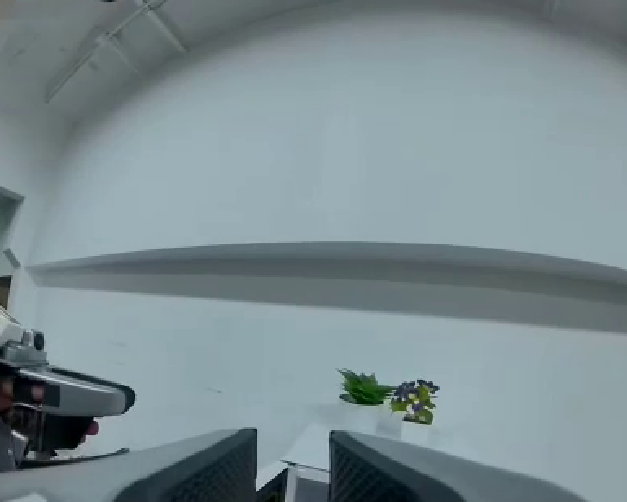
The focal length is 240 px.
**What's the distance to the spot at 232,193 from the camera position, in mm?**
roughly 805 millimeters

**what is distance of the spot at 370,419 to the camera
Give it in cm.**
roughly 46.5 centimeters

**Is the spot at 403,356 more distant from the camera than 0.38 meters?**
yes

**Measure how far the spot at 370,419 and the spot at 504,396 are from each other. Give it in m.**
roughly 0.438 meters

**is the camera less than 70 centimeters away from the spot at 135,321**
no

